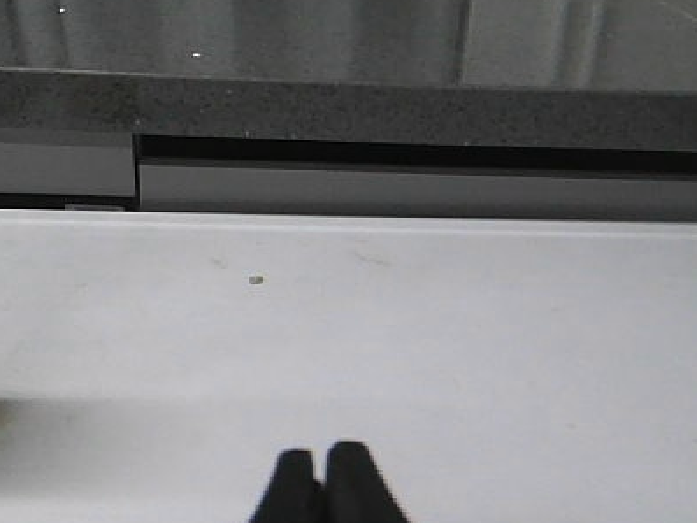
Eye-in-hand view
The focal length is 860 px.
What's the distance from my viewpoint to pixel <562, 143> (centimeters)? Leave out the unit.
56.9
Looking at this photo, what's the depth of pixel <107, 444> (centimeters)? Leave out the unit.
37.6
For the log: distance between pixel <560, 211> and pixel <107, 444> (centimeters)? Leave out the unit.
36.5
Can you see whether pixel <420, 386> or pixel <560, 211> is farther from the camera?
pixel <560, 211>
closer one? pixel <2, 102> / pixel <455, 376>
pixel <455, 376>
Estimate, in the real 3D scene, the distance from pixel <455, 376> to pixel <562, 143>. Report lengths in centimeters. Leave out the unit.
20.8
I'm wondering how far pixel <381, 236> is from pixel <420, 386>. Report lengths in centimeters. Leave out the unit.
16.6
